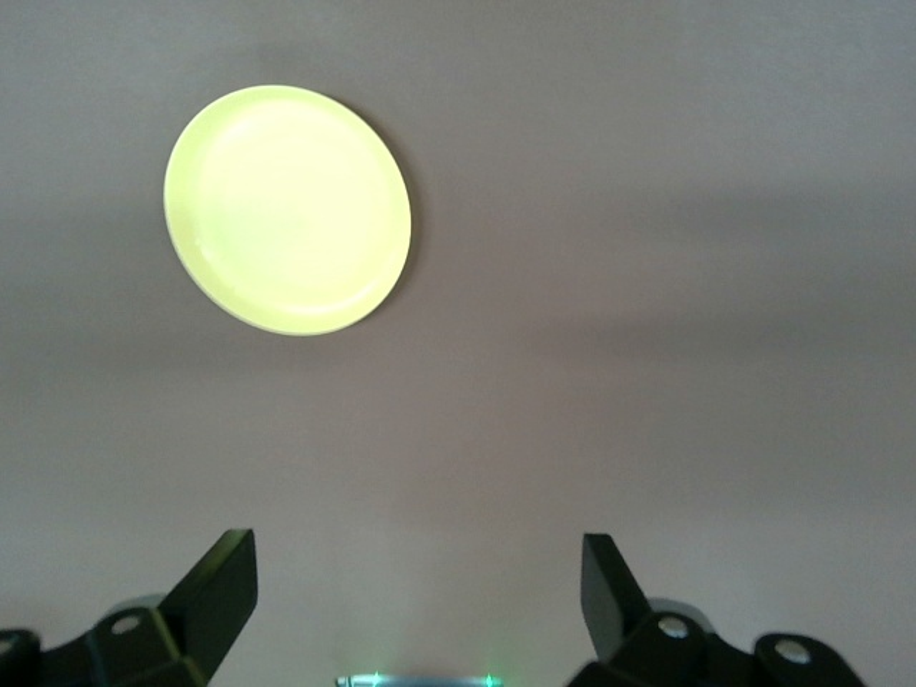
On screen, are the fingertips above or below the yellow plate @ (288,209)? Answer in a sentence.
In the picture, the fingertips are below the yellow plate @ (288,209).

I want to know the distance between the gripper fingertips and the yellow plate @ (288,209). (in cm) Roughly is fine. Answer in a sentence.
The fingertips are 33 centimetres from the yellow plate @ (288,209).

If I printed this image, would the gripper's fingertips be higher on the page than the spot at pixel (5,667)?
Yes.

